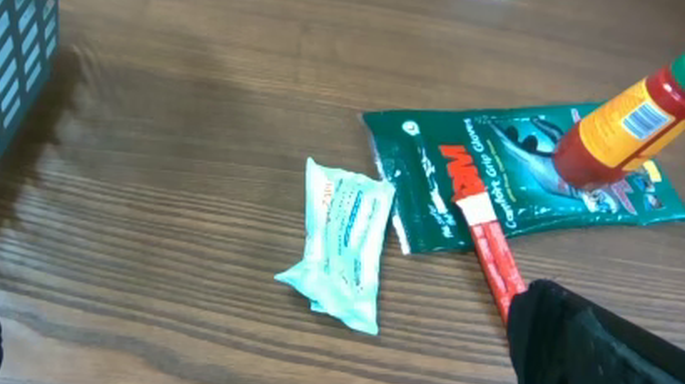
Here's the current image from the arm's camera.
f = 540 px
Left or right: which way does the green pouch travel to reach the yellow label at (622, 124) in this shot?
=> Right
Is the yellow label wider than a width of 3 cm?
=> Yes
